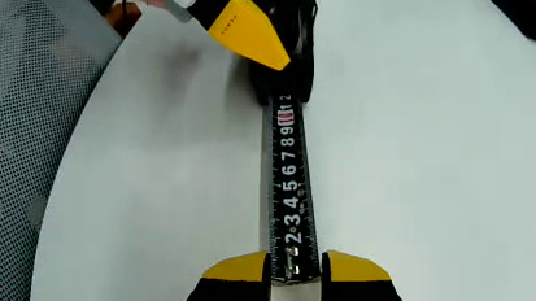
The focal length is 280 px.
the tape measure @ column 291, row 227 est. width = 1.9 cm
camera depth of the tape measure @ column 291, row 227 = 12.2 cm
